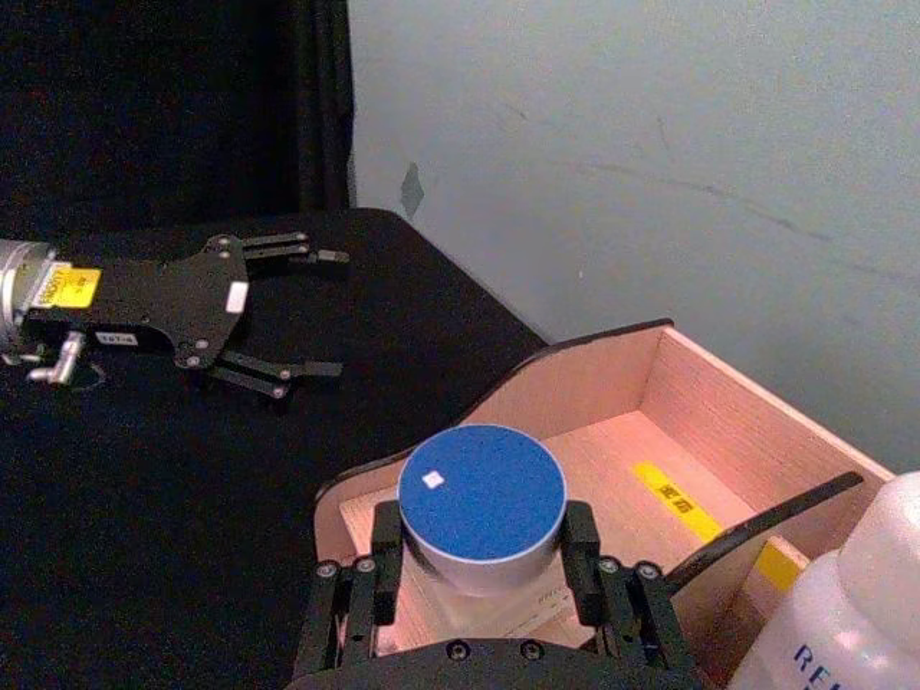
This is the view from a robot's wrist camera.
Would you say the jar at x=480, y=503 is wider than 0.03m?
yes
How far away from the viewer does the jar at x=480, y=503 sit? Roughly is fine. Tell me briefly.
Relative to the camera, the jar at x=480, y=503 sits at a depth of 15cm.
